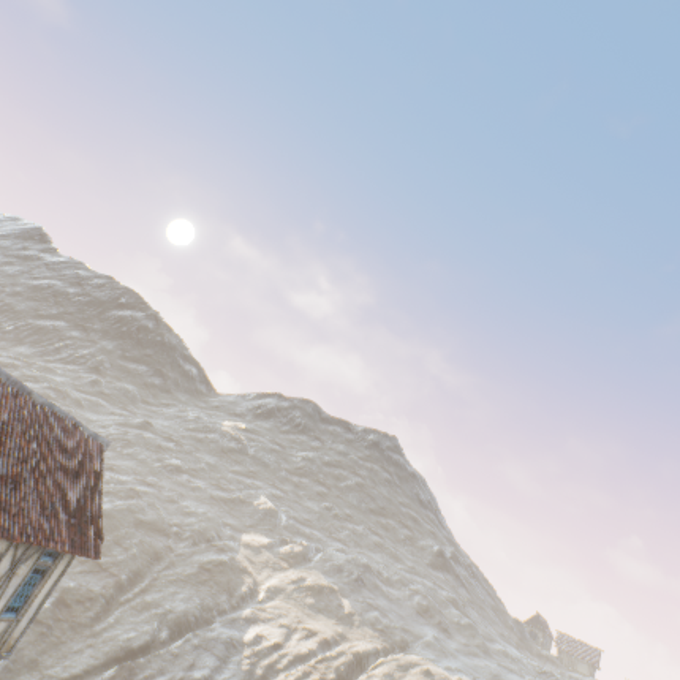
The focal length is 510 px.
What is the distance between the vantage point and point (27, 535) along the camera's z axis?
13.7 metres

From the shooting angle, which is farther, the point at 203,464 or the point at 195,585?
the point at 203,464

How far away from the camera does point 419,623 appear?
61360 millimetres

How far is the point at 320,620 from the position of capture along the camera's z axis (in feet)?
166

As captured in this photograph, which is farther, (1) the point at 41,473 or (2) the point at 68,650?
(2) the point at 68,650

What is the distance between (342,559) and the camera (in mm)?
66267

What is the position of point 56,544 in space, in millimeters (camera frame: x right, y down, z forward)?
(-7880, 5558, 15080)

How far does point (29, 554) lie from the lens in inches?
578

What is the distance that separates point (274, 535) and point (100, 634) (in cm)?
3122

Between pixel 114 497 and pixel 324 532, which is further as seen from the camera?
pixel 324 532

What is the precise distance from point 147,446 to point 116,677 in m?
42.3

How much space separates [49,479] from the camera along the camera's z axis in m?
15.3

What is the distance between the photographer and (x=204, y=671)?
36885 mm

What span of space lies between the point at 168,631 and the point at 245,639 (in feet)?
19.9

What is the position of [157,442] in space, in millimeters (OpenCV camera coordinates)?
(-26553, 14279, 76774)

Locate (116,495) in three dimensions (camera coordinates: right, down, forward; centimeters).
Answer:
(-2239, 1517, 5361)

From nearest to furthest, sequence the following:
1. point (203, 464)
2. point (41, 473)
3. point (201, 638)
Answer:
point (41, 473) < point (201, 638) < point (203, 464)

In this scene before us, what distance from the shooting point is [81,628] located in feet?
120

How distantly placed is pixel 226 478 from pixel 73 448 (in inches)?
2499

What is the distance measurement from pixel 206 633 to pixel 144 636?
4.77 m

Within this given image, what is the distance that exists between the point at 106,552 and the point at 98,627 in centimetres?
835

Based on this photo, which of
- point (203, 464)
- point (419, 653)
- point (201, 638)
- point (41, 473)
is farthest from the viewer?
point (203, 464)

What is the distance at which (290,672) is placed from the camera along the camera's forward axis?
39939mm
